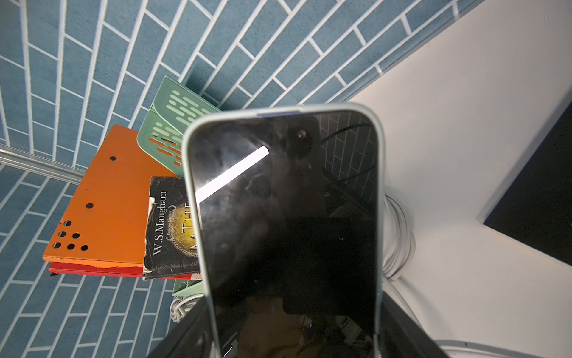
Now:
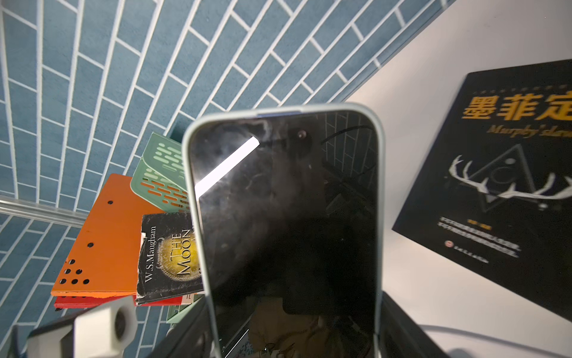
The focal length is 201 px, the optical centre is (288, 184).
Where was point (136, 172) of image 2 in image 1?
[143, 126]
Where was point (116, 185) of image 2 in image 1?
[120, 139]
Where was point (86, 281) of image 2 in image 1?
[84, 247]
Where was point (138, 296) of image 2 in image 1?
[146, 270]
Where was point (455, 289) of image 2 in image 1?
out of view
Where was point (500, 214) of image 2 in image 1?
out of view
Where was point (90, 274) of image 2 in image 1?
[89, 240]
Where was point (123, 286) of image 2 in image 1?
[128, 256]
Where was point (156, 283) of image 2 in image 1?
[166, 257]
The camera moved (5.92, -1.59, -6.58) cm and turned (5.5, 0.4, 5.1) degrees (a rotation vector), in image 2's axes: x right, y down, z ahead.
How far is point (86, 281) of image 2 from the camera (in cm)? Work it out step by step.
Match in image 1: (84, 247)
Lens distortion: small, but non-square pixels can throw off triangulation
Estimated depth ≈ 35.2 cm
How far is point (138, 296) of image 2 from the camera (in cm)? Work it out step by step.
Match in image 1: (146, 270)
Lens distortion: small, but non-square pixels can throw off triangulation
Estimated depth ≈ 34.5 cm
